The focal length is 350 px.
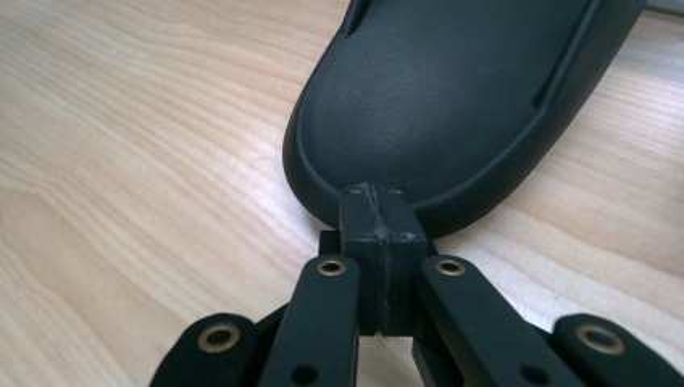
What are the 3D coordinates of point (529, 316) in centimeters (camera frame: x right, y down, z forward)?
(5.9, 3.9, 10.9)

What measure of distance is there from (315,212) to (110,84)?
0.533 ft

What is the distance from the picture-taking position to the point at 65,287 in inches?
5.42

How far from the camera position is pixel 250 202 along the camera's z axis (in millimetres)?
144

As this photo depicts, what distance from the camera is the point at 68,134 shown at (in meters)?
0.179

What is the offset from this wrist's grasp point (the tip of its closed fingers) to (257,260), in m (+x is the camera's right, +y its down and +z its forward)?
(-0.040, 0.019, 0.019)

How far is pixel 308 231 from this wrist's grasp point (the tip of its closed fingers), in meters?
0.031

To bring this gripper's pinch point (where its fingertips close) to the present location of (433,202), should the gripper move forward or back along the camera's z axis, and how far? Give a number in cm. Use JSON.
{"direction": "back", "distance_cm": 2.0}

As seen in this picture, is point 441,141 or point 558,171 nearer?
point 441,141

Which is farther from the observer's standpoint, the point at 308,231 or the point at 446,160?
the point at 308,231

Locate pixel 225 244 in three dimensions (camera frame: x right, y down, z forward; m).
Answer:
(-0.045, 0.020, 0.136)

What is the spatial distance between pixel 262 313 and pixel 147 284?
0.158 ft

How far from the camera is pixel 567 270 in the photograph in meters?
0.114

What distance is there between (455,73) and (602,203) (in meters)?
0.072

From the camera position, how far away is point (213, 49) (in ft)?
0.639

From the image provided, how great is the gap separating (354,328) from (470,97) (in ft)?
0.243

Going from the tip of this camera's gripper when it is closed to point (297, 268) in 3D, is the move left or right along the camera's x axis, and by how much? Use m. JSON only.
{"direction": "left", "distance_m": 0.025}

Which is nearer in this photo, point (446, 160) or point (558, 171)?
point (446, 160)

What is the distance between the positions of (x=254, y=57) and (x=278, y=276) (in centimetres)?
12.1

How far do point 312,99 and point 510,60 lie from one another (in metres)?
0.063

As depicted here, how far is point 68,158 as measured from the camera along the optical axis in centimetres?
17.1

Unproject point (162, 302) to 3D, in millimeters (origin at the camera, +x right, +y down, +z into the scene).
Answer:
(-66, 40, 129)

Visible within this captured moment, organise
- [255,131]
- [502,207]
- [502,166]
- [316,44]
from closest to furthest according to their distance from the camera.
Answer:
[502,166] → [502,207] → [255,131] → [316,44]

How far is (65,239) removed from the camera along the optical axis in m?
0.148

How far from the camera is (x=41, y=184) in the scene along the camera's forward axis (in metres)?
0.165

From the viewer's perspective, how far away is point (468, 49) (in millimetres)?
107

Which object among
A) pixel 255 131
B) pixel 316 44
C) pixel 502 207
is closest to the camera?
pixel 502 207
